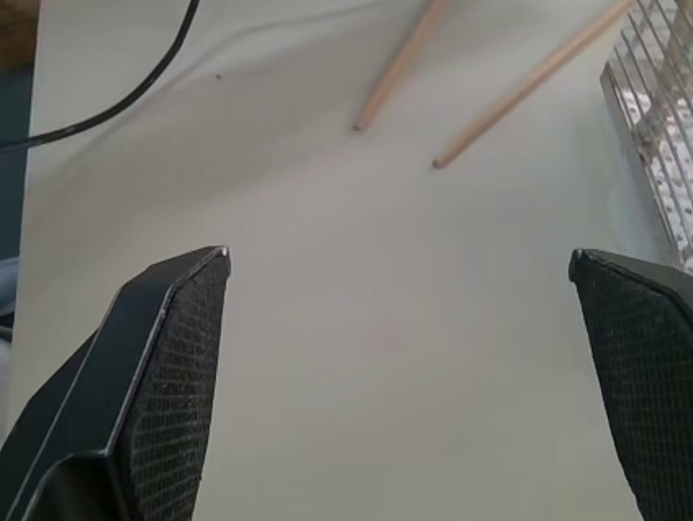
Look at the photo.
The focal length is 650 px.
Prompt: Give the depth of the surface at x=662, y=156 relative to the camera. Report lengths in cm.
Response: 33.3 cm.

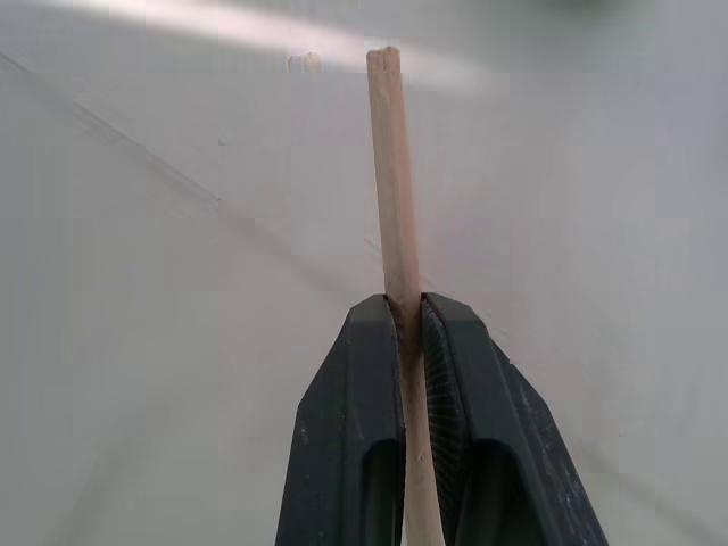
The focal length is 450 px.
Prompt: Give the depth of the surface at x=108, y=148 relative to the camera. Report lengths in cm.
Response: 18.2 cm.

